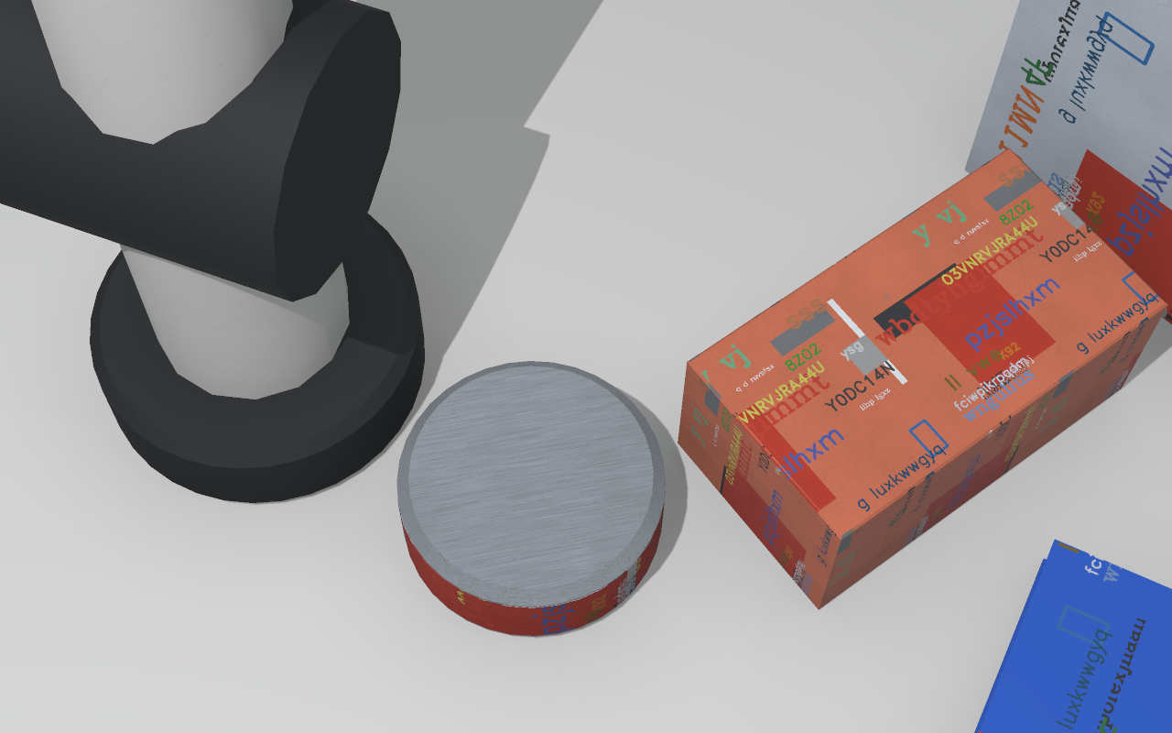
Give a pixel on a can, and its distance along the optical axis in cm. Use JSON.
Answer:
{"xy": [531, 497], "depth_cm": 59.3}

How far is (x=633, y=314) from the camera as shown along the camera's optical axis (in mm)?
664

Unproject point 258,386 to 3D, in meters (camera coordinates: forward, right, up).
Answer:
(0.602, -0.104, -0.006)

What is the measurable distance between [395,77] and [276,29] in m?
0.07

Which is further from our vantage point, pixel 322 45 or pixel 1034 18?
pixel 1034 18

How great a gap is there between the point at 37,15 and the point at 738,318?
0.28m

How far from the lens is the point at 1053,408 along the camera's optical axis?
0.61 metres

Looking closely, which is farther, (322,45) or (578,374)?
(578,374)

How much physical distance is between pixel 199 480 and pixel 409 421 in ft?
0.24

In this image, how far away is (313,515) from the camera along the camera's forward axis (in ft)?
2.06

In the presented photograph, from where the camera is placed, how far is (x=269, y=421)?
1.985 feet

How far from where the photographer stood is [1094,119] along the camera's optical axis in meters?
0.62

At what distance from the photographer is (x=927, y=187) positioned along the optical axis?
0.69m

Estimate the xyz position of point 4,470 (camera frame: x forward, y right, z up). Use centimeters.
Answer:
(63.5, -19.4, -3.5)

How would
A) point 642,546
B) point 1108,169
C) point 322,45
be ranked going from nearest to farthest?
point 322,45 < point 642,546 < point 1108,169

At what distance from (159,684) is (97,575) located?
0.04m

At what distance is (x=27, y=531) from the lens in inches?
24.59

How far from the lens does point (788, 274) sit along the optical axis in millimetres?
672
